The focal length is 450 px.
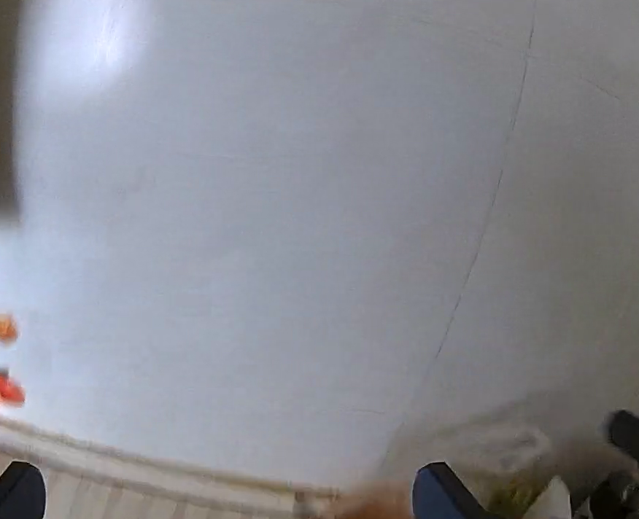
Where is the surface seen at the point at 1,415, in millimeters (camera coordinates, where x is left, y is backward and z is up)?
(403, -439, -191)

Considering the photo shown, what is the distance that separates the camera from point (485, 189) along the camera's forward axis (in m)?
0.304

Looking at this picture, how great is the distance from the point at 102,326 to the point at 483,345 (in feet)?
1.115

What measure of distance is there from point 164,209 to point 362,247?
147 millimetres

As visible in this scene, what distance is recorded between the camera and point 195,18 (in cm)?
25.0

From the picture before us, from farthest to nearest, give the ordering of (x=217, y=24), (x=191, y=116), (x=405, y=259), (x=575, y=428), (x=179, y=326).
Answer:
(x=575, y=428) > (x=179, y=326) > (x=405, y=259) > (x=191, y=116) > (x=217, y=24)

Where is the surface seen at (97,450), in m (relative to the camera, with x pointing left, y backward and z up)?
(0.264, -0.453, -0.227)

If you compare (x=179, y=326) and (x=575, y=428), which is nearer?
(x=179, y=326)

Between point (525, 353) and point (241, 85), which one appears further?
point (525, 353)

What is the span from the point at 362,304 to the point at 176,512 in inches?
13.49

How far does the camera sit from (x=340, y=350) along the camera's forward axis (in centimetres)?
37.2

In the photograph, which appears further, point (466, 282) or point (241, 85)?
point (466, 282)

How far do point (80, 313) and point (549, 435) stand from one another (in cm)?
49.8

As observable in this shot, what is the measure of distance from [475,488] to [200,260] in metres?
0.352

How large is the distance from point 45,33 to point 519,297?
409mm

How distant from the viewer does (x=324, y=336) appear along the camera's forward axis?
365mm

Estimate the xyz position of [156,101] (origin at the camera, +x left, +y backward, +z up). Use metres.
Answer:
(0.104, -0.276, 0.111)

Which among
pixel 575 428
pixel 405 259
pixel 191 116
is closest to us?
pixel 191 116

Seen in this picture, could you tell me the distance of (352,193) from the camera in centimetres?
30.8

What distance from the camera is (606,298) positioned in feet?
1.113

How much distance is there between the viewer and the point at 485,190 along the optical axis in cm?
30.4

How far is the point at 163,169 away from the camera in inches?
11.78

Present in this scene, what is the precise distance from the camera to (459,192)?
305 millimetres
